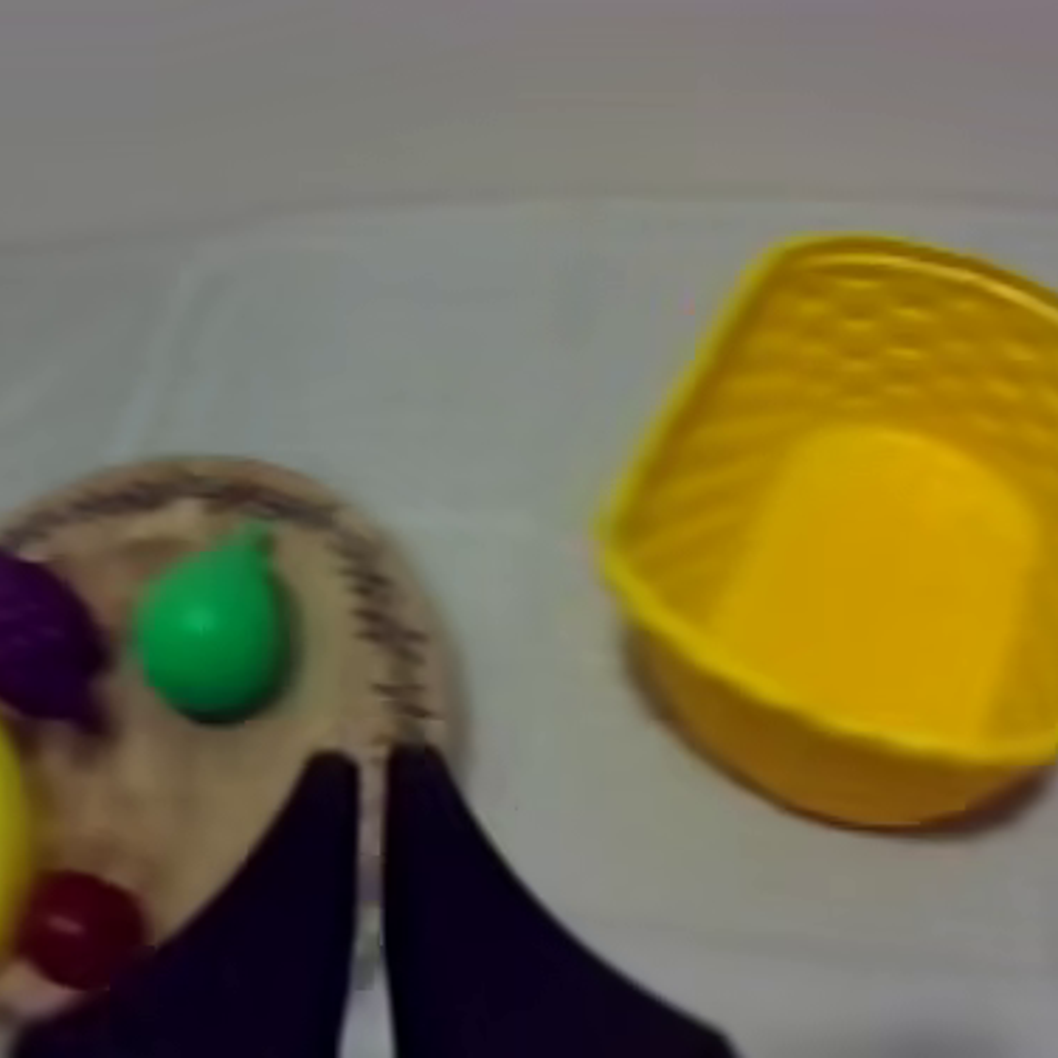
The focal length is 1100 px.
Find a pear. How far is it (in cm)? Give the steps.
Pixel: (206, 634)
Edges: (180, 559), (265, 708)
Span in pixels = sqrt((265 - 180)**2 + (708 - 559)**2) = 172 px
Real span ~ 7.0 cm
Distance = focal length * real span / span in pixels = 1100 * 7.0 / 172 = 44.8 cm
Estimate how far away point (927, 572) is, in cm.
42.9
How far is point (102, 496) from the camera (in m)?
0.54
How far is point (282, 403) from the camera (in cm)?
56.2
